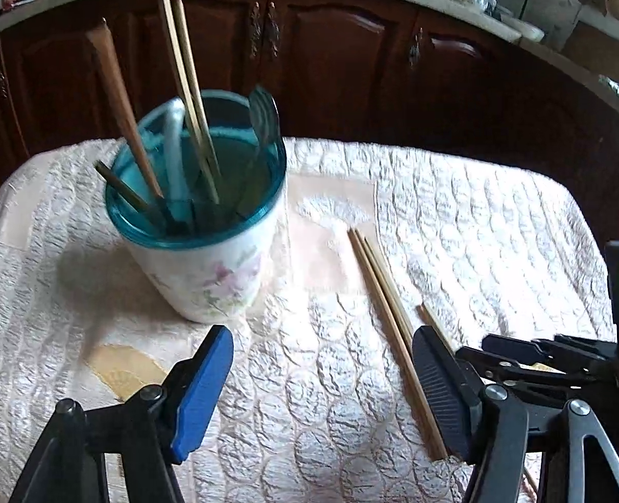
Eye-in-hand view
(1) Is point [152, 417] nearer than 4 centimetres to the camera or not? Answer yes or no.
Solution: No
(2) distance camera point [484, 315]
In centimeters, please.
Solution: 28.4
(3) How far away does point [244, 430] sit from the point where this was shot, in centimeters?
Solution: 19.3
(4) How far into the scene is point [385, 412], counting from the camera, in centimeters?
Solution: 21.4
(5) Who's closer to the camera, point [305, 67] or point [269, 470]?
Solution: point [269, 470]
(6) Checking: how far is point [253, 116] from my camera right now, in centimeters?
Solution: 19.1
